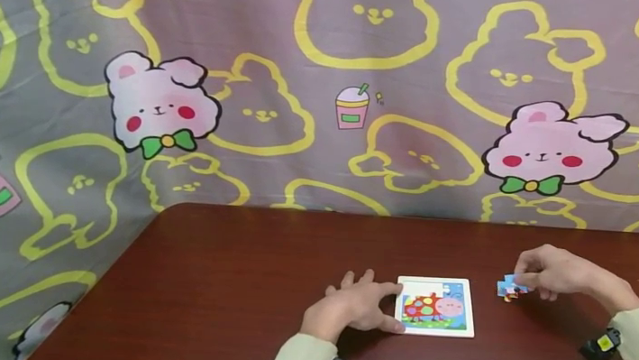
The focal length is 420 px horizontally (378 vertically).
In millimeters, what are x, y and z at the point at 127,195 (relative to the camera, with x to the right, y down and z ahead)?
(-302, 30, 744)

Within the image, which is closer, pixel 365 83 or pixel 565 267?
pixel 565 267

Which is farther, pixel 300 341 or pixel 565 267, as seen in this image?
pixel 565 267

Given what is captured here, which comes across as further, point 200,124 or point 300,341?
point 200,124

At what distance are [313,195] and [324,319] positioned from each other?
36.8cm

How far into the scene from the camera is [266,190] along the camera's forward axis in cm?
81.6

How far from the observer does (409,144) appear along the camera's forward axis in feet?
2.299

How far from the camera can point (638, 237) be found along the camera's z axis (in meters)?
0.684

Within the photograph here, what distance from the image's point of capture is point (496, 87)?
0.570 m

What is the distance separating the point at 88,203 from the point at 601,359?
709 mm

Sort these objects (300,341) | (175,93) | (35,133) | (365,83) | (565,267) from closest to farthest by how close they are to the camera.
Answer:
(300,341), (565,267), (35,133), (365,83), (175,93)

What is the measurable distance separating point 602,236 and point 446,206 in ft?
0.954

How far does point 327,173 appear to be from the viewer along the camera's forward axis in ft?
2.503

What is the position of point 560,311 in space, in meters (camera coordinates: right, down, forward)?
(0.341, 0.208, 0.549)

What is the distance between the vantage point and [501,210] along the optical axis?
721 mm

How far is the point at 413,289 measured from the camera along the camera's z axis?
0.618m

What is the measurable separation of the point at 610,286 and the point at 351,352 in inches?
13.05

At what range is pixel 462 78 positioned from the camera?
578 mm

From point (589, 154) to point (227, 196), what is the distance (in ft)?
2.089

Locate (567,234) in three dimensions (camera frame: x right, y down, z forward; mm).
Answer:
(448, 110, 706)

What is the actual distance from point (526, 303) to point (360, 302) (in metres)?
0.262

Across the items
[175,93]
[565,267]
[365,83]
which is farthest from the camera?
[175,93]

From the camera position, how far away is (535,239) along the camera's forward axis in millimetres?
710
